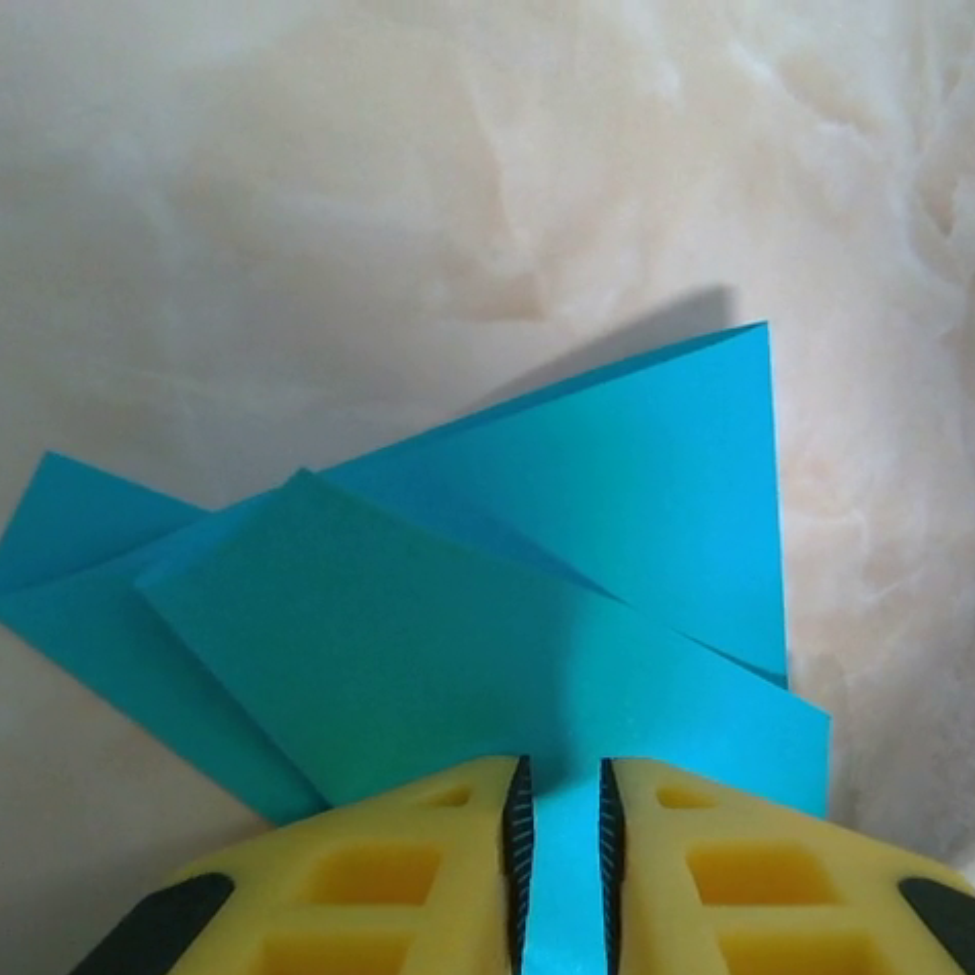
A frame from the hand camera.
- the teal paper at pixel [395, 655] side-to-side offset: 17 millimetres to the left
